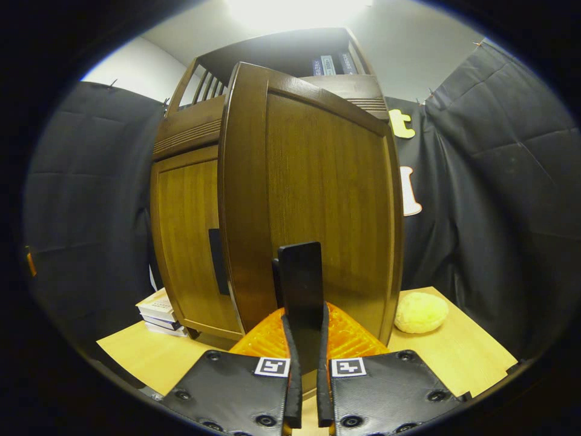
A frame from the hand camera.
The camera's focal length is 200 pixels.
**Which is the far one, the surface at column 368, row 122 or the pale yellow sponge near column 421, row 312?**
The pale yellow sponge near column 421, row 312.

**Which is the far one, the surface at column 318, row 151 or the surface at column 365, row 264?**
The surface at column 365, row 264.

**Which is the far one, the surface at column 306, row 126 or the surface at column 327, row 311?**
The surface at column 306, row 126.

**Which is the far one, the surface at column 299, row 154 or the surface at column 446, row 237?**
The surface at column 446, row 237.

